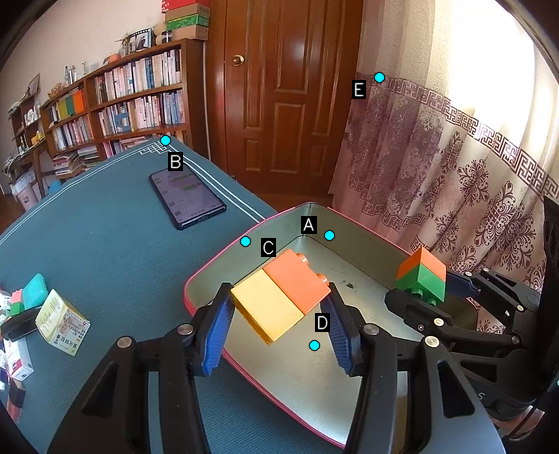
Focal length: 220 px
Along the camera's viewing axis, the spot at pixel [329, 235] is 0.26 metres out.
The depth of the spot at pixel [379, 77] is 0.48 metres.
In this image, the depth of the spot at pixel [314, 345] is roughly 0.18 metres.
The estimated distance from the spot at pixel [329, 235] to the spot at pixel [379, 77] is 0.60 metres.
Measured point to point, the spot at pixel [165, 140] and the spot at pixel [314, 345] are 0.56 metres apart.
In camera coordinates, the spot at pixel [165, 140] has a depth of 0.47 metres.
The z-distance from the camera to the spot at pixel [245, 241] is 0.19 metres.
